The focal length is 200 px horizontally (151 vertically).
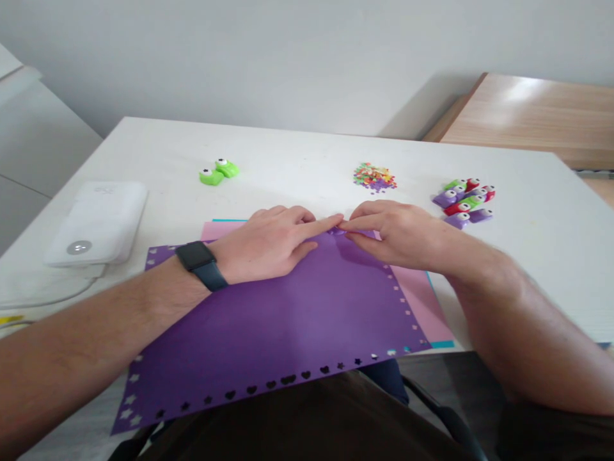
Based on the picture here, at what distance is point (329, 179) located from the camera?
0.355 metres

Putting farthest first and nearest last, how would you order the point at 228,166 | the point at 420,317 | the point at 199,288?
the point at 228,166
the point at 420,317
the point at 199,288

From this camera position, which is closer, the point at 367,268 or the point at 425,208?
the point at 367,268

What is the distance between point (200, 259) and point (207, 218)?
0.456ft

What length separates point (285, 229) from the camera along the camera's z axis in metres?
0.208

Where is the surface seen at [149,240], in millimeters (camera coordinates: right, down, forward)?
(-201, 16, 260)

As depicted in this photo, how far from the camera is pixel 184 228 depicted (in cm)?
27.3

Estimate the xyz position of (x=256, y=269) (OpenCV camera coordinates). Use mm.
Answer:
(-49, 50, 197)

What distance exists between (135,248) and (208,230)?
87 millimetres

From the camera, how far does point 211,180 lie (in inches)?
12.01

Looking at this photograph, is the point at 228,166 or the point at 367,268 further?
the point at 228,166

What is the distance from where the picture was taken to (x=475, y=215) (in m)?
0.321

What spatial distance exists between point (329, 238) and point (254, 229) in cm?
11.3

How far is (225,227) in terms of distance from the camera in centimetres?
28.2

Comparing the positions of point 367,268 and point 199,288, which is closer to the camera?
point 199,288

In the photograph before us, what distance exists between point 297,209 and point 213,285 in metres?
0.138

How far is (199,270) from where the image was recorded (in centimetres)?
16.9

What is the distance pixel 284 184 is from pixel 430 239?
0.247 m

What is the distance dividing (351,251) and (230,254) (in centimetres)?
16.2

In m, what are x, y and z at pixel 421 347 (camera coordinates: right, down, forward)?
(0.129, 0.173, 0.224)

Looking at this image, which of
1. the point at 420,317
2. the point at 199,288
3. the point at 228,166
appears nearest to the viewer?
the point at 199,288

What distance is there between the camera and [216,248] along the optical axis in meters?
0.194

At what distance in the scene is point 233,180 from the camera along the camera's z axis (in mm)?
330
